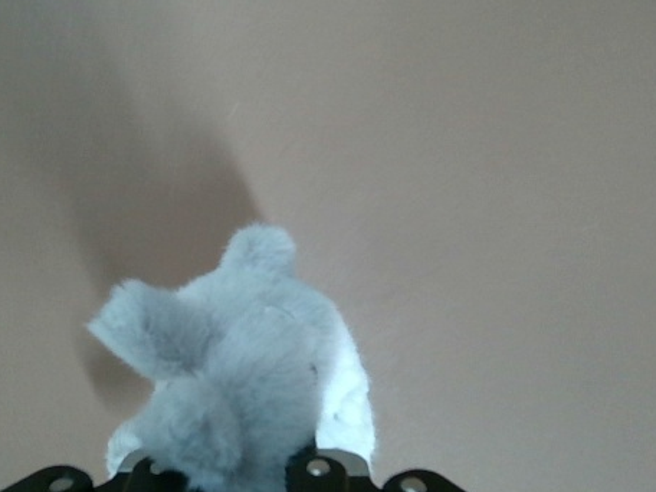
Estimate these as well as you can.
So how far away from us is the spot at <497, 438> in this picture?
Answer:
11.2 inches
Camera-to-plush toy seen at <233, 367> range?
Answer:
5.1 inches
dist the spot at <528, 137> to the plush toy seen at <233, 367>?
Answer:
7.2 inches
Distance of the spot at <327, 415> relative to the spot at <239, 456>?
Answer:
1.2 inches
